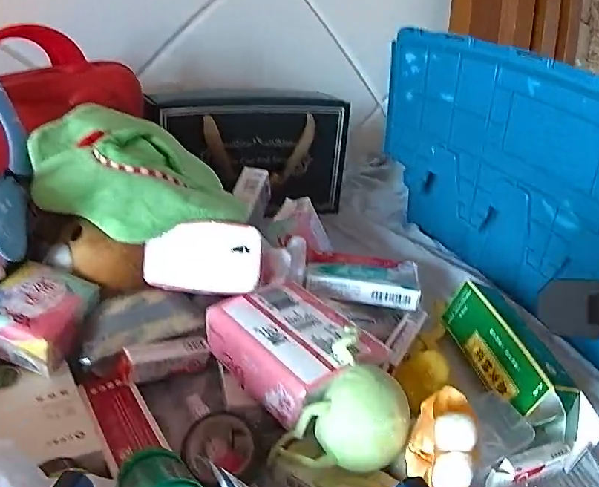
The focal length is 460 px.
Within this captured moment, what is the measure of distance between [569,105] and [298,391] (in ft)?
1.247

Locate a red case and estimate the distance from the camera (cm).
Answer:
(18, 100), 39.7 cm

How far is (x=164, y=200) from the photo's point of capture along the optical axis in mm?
339

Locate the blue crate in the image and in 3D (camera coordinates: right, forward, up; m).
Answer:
(574, 189), at (0.274, 0.397, 0.070)

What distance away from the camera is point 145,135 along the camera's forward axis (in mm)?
416

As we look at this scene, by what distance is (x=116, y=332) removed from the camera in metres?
0.312

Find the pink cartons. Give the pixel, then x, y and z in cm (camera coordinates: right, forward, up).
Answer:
(277, 345), at (-1.4, 29.8, -6.8)

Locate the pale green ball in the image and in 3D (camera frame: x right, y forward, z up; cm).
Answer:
(359, 416), at (3.6, 24.5, -9.6)

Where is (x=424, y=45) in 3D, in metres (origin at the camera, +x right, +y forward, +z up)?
(0.168, 0.553, 0.269)

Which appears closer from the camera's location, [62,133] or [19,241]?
[19,241]

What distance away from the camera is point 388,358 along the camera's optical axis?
1.034 feet

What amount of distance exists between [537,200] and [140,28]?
612 millimetres

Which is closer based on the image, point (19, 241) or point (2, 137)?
point (19, 241)

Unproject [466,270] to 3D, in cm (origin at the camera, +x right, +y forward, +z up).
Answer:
(22.0, 57.6, -2.7)

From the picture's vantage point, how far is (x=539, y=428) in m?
0.314

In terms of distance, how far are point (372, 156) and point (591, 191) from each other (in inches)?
23.48

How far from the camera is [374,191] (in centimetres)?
80.6

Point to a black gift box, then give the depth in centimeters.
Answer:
(255,141), 59.4 centimeters

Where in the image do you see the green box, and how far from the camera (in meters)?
(511, 356), 0.357 meters

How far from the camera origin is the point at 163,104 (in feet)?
1.747

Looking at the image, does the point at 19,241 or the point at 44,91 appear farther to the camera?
the point at 44,91

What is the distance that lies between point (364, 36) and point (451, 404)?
0.827 metres

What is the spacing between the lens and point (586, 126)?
37.3 cm
